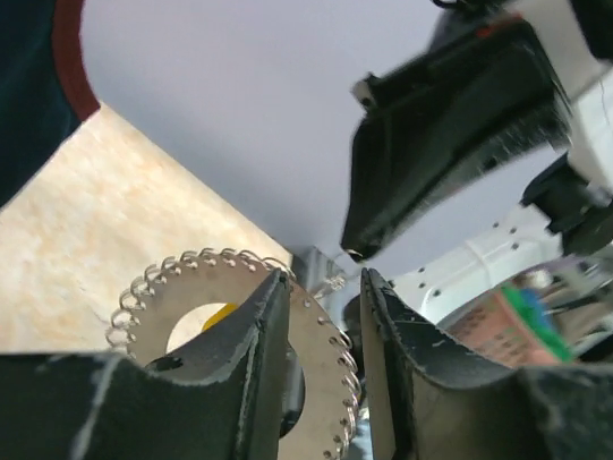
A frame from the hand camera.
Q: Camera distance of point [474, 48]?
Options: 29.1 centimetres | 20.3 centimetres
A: 20.3 centimetres
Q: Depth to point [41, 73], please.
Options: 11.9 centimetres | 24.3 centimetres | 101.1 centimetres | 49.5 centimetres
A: 24.3 centimetres
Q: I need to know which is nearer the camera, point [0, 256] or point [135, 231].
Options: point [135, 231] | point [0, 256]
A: point [0, 256]
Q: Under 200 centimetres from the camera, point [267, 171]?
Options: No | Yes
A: Yes
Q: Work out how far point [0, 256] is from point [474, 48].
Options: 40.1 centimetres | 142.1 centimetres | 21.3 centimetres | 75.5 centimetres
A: 40.1 centimetres
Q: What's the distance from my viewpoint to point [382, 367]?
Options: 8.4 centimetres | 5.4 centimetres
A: 8.4 centimetres
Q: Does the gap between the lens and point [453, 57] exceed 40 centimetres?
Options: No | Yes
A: No
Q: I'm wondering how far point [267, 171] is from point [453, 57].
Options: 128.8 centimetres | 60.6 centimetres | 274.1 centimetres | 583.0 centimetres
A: 60.6 centimetres
